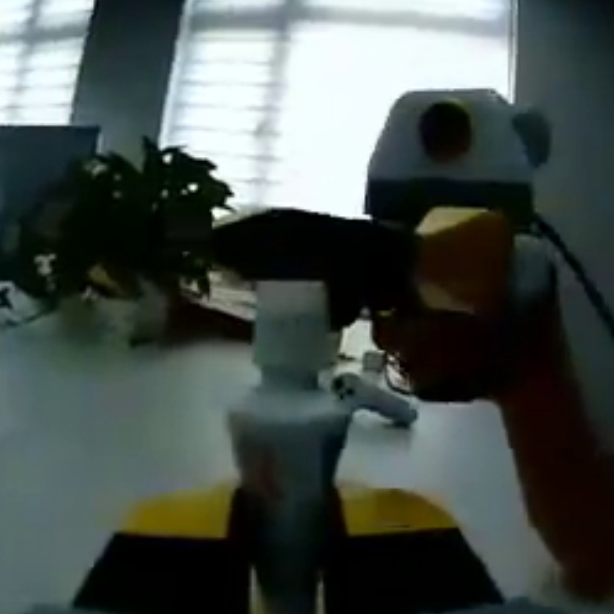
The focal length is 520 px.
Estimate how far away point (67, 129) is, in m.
2.619
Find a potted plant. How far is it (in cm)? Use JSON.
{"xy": [117, 237], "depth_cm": 87.9}
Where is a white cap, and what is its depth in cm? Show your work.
Location: (297, 339)
Edge pixels: (295, 282), (295, 371)
Apparent size = 371 - 282 = 89 px
Actual size ≈ 1.8 cm
Depth = focal length × actual size / apparent size = 520 × 1.8 / 89 = 10.5 cm
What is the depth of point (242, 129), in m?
2.611
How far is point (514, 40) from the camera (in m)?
2.097
